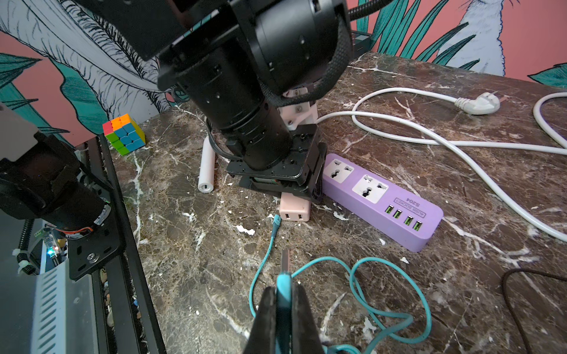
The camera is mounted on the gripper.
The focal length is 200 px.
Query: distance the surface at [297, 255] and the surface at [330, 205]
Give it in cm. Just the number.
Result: 8.3
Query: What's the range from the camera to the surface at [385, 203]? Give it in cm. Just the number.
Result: 24.1
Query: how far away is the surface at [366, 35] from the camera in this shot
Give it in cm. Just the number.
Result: 56.0
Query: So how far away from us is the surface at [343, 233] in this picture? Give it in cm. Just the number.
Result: 25.9
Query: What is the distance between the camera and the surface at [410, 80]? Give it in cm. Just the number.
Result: 44.9
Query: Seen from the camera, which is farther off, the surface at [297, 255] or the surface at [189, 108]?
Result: surface at [189, 108]
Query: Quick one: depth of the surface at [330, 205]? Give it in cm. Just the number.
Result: 28.7
